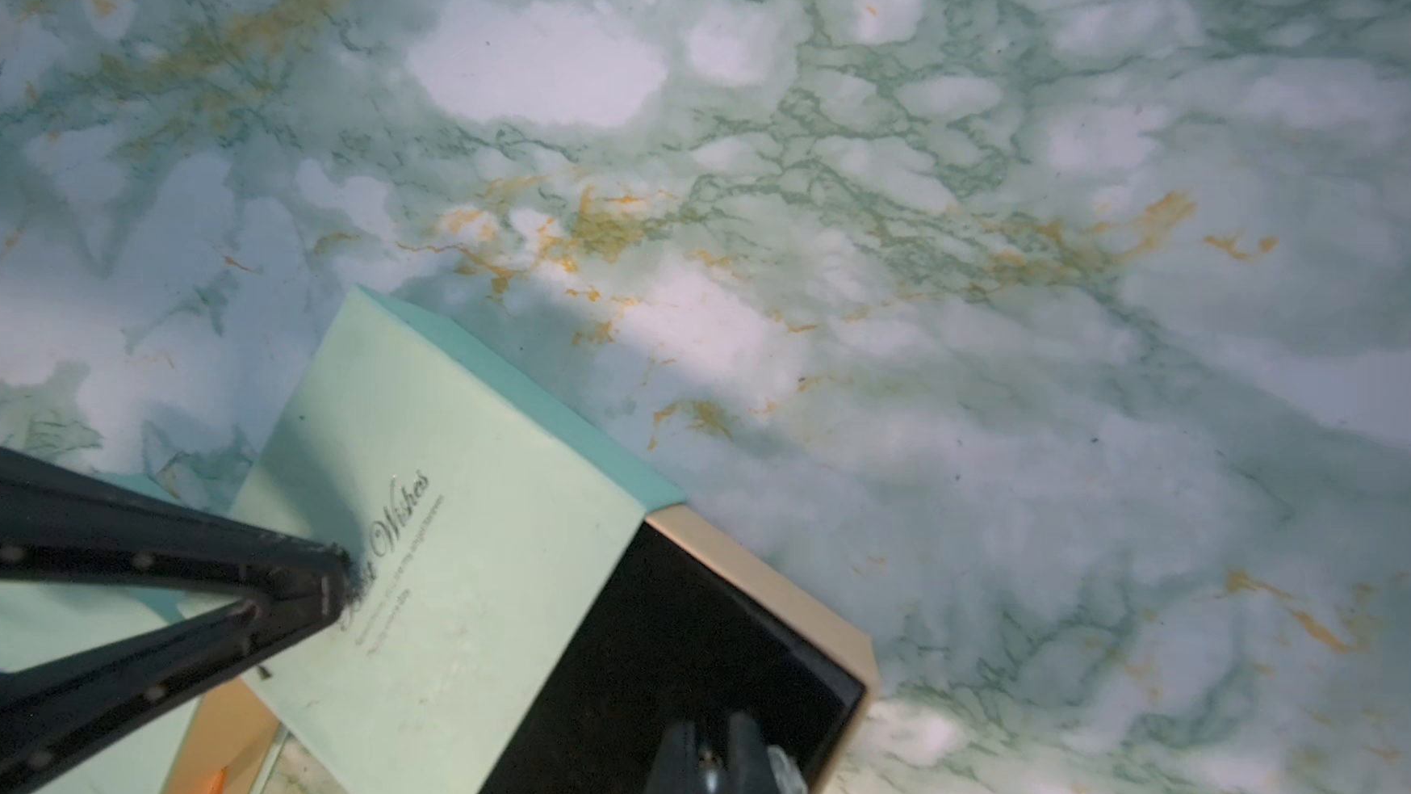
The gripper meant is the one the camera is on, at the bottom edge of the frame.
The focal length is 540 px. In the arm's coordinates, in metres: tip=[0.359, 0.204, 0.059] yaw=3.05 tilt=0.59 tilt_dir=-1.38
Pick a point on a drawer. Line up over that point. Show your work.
Drawer: pixel (640, 683)
Spot straight below the gripper: (724, 672)
Gap right in the image: about -0.014 m
Gap up in the image: about 0.006 m, after correcting for the viewing angle (in raw pixels, the point is below the landing spot)
Image right, in the arm's axes = (cos(yaw), sin(yaw)) = (cos(3.05), sin(3.05)) = (-0.996, 0.091)
Image up, in the arm's axes = (-sin(yaw), cos(yaw)) = (-0.091, -0.996)
Move = gap right * image right + gap up * image up = -0.014 * (-0.996, 0.091) + 0.006 * (-0.091, -0.996) = (0.013, -0.007) m
Goal = tip + move = (0.359, 0.204) + (0.013, -0.007) = (0.372, 0.197) m
Length of the move = sqrt(0.013^2 + (-0.007)^2) = 0.015 m
Lined up to begin with (within 0.02 m)? 0.015 < 0.02, so yes
